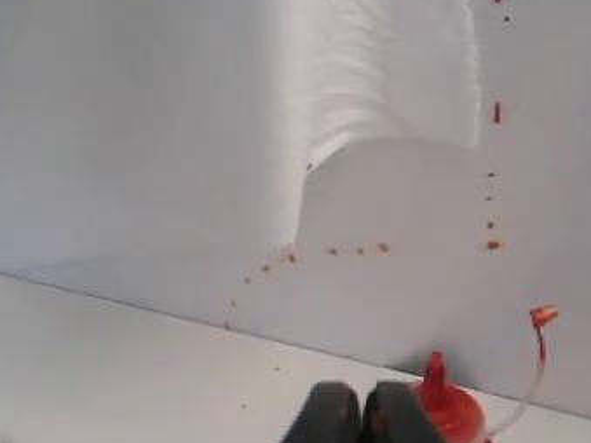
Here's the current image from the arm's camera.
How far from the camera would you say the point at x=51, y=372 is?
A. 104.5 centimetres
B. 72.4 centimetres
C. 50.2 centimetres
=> B
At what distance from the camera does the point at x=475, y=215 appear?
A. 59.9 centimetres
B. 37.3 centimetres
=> A
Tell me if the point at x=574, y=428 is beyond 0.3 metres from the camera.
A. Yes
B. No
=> A
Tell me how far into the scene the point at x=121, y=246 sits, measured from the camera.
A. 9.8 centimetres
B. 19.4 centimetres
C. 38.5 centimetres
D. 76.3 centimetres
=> D
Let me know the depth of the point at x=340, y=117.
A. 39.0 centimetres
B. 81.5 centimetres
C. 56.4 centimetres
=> C
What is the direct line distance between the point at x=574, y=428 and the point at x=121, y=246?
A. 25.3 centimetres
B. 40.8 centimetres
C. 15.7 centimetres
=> B
